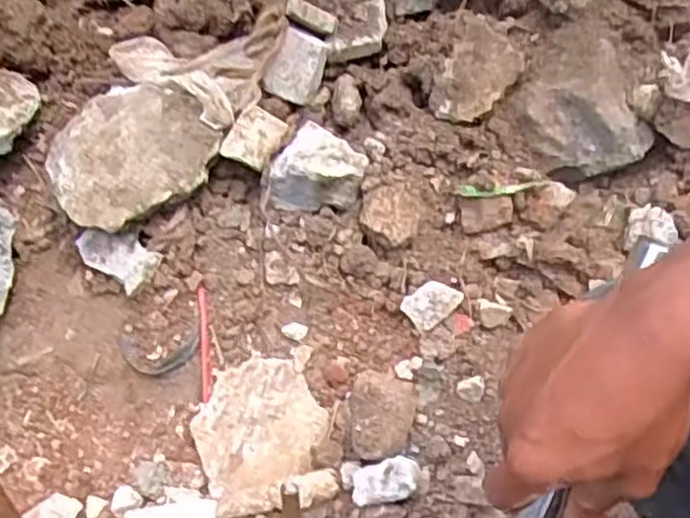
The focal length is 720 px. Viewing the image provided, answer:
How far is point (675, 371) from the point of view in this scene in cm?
32.2

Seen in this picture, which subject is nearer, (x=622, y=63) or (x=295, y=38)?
(x=622, y=63)

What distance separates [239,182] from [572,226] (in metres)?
0.403

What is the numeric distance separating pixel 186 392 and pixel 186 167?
0.881 feet

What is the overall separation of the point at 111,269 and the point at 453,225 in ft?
1.350

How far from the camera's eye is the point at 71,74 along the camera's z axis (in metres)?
0.890

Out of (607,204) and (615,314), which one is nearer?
(615,314)

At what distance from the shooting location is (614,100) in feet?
2.596

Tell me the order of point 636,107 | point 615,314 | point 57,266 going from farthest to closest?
point 57,266 > point 636,107 > point 615,314

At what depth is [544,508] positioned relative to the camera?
387 millimetres

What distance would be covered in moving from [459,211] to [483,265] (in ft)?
0.229

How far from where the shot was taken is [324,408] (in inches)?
32.60

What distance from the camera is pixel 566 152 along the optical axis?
2.715 feet

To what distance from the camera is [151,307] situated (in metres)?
0.864

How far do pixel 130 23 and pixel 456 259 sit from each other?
497mm

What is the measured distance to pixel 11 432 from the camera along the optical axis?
0.853 metres

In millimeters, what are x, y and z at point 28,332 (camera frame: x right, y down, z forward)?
(-390, 90, 880)

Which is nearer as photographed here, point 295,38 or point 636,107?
point 636,107

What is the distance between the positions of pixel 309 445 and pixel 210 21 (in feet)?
1.699

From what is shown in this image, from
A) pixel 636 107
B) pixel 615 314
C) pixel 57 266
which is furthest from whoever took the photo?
pixel 57 266

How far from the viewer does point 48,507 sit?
808mm

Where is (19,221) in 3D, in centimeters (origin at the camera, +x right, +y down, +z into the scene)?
(-39.9, -4.5, 87.7)

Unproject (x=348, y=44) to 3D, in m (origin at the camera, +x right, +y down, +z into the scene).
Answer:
(0.005, -0.271, 0.908)
